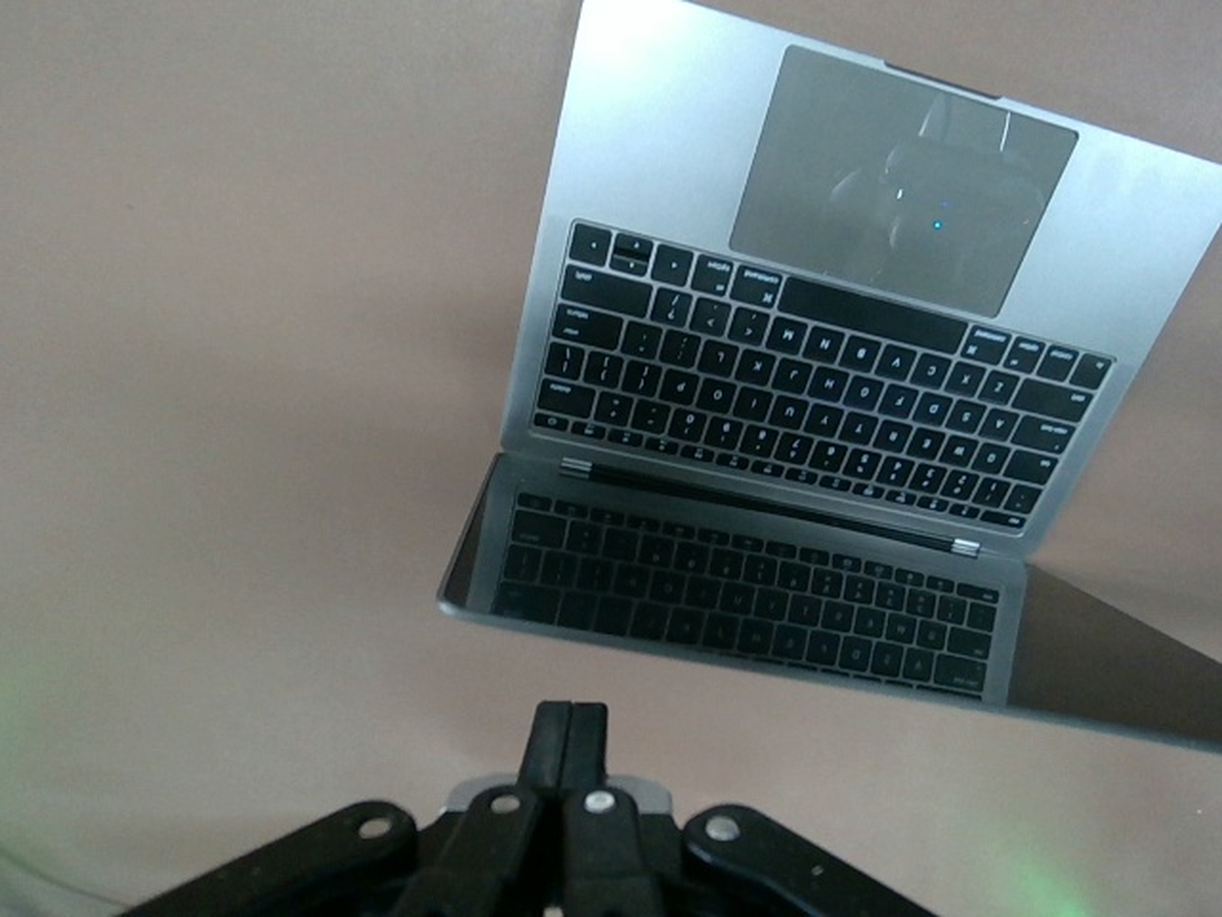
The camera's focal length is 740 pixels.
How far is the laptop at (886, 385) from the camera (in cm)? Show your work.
Actual size ~ 29.9 cm
Opposite edges: (525, 298), (1099, 437)
Size in pixels = sqrt((1099 - 525)**2 + (437 - 298)**2) = 591 px
Depth = focal length * actual size / size in pixels = 740 * 29.9 / 591 = 37.4 cm
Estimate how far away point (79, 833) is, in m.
0.483
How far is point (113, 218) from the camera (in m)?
0.322
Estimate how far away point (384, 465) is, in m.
0.377
